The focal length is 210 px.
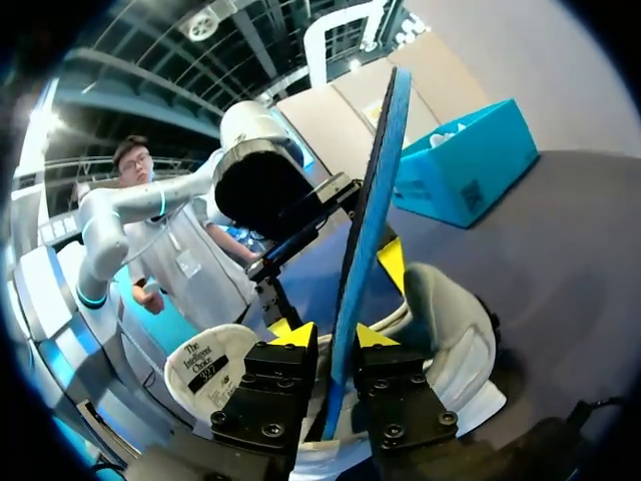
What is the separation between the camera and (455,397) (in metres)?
0.08

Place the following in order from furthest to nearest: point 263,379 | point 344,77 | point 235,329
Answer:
point 344,77
point 235,329
point 263,379

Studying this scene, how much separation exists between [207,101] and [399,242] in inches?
233.06

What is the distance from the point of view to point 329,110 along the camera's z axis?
69.47 inches

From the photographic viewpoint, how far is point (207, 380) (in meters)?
0.09

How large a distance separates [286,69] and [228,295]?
18.610 feet

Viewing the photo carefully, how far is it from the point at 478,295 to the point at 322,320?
26.7cm

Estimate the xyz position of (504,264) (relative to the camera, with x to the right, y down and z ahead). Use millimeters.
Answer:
(200, 21, 190)

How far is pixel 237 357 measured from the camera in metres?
0.11

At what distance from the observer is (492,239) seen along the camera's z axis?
23.4 centimetres

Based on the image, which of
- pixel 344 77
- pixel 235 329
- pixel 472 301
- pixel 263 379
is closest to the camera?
pixel 263 379

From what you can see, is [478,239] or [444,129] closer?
[478,239]

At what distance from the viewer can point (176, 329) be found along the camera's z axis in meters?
1.68

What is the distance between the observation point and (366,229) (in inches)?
2.73

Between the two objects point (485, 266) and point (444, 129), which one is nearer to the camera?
point (485, 266)

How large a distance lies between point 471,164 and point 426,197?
0.12 meters

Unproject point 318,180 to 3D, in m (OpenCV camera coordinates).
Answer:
(-0.141, -0.582, 1.811)

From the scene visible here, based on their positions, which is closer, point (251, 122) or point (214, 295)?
point (251, 122)

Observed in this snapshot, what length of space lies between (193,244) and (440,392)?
0.89 metres

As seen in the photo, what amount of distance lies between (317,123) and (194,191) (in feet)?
5.20

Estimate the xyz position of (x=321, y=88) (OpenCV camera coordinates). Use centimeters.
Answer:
(-14.2, -161.2, 171.6)

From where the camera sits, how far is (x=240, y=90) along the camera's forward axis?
397.3 centimetres

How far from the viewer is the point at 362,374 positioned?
71mm
